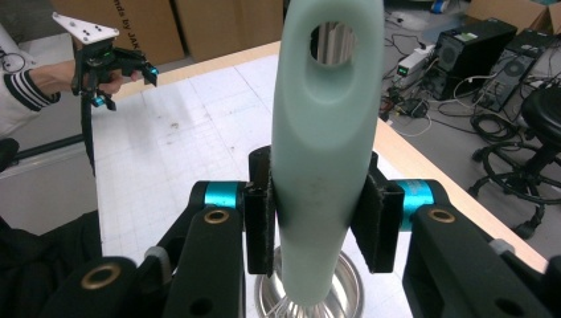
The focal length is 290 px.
- 3D dist the spot at pixel (275, 139) to the spot at pixel (422, 135): 64.0 in.
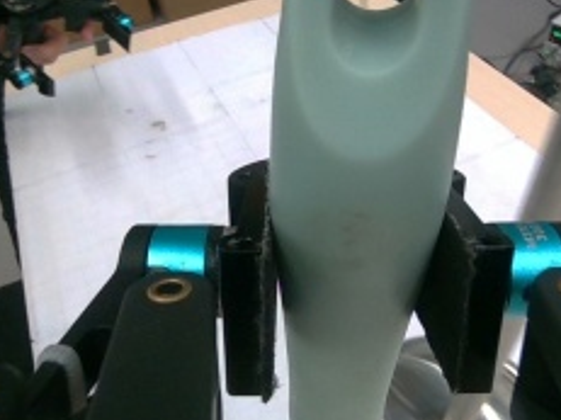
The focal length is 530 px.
- 3D dist the spot at pixel (44, 6) to the spot at pixel (338, 178): 20.2 in.
